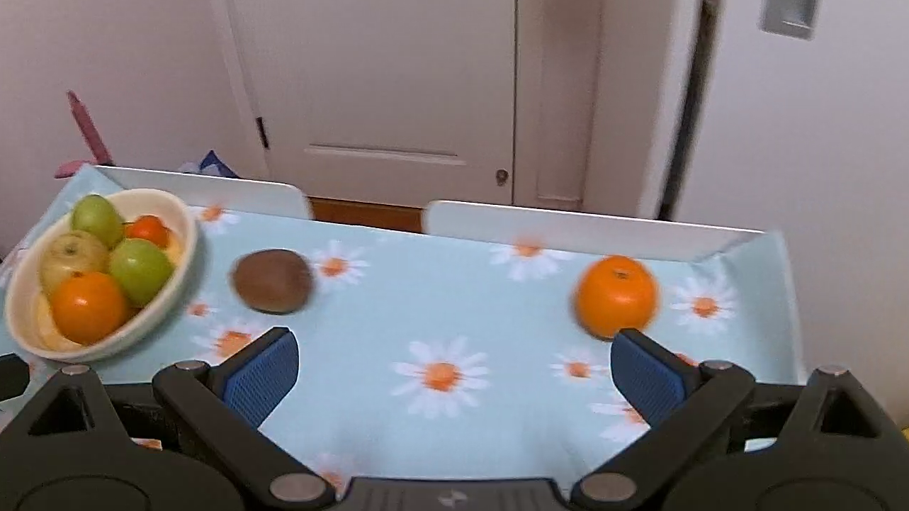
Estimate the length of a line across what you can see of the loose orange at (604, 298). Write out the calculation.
Actual size ~ 6.0 cm
Edge pixels: (573, 308), (658, 283)
Apparent size = sqrt((658 - 573)**2 + (308 - 283)**2) = 89 px
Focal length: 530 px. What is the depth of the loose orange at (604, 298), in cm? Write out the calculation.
Depth = focal length * actual size / apparent size = 530 * 6.0 / 89 = 35.7 cm
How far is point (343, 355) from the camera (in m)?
0.349
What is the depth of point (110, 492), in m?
0.048
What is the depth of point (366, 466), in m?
0.286
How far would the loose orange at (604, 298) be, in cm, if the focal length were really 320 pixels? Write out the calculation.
Depth = focal length * actual size / apparent size = 320 * 6.0 / 89 = 21.6 cm
